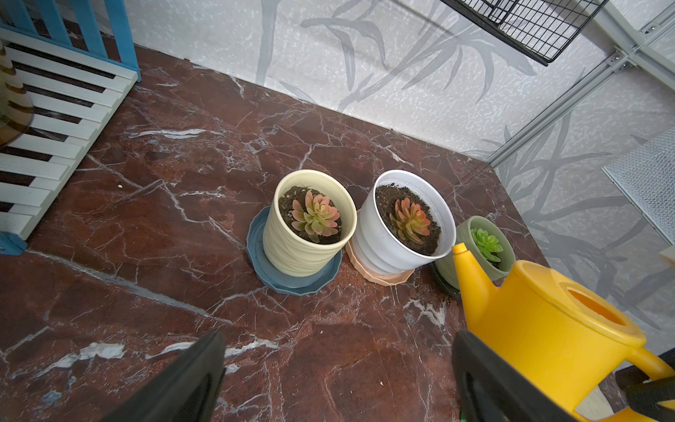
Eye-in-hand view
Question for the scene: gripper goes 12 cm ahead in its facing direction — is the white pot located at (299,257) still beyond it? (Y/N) Y
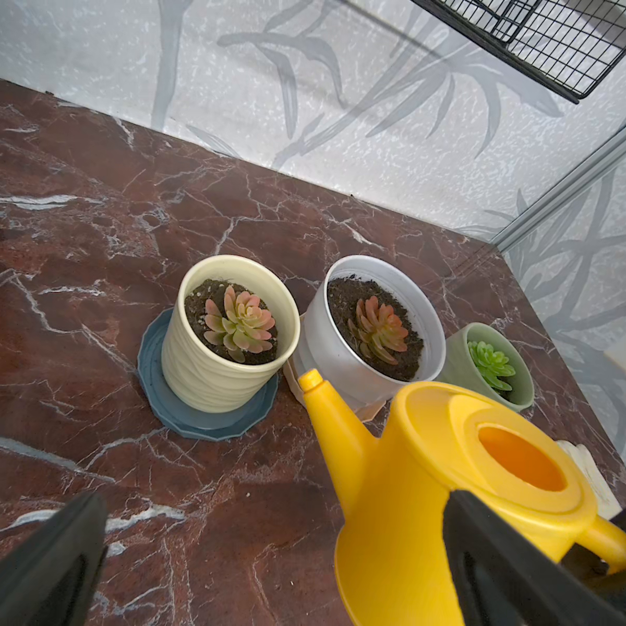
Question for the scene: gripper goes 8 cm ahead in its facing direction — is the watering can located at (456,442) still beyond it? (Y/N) N
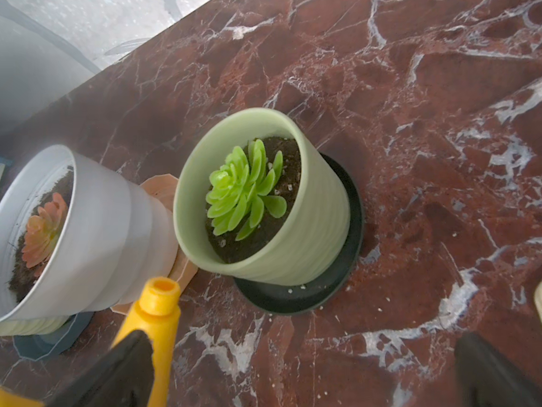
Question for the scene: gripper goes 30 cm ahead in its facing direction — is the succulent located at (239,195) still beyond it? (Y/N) N
